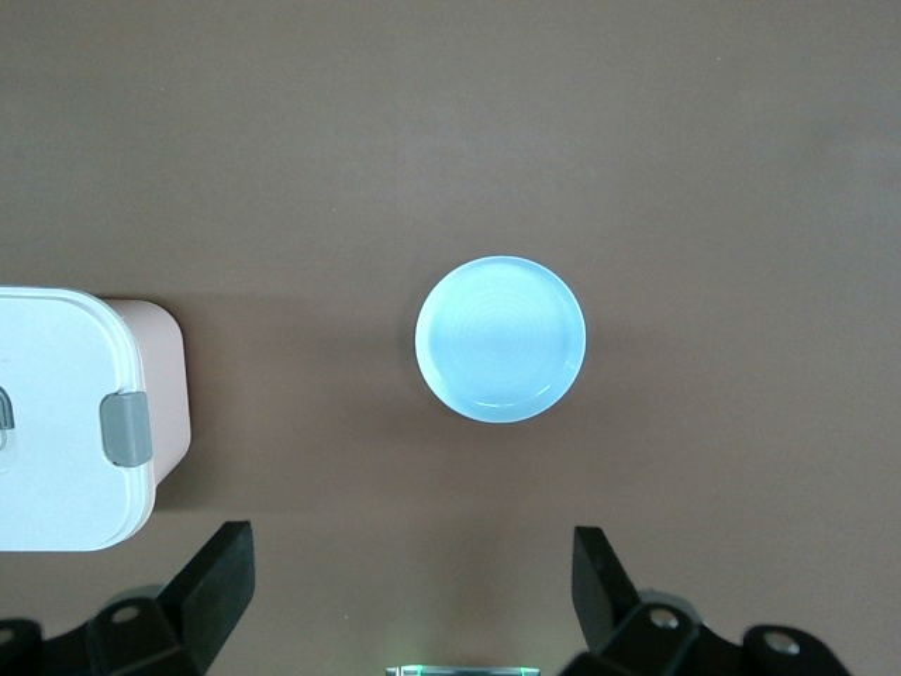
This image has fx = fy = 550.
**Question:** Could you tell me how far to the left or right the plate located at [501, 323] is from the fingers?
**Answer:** Right by 6.8 centimeters

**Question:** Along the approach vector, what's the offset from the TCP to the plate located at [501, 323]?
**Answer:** About 44.2 centimeters

